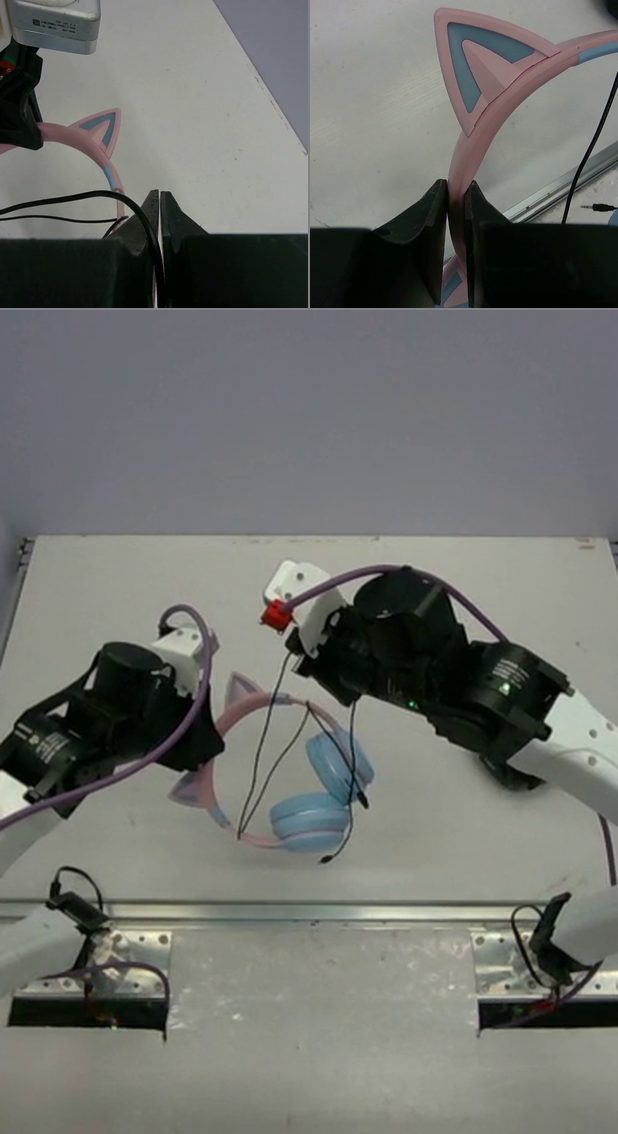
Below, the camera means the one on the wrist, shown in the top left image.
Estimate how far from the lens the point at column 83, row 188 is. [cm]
46.9 centimeters
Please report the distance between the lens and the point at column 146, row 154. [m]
0.521 meters
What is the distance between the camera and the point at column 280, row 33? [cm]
58.0 centimeters
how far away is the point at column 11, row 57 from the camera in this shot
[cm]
14.6 centimeters
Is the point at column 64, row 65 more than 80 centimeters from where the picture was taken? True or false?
False
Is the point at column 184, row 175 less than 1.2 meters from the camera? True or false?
True
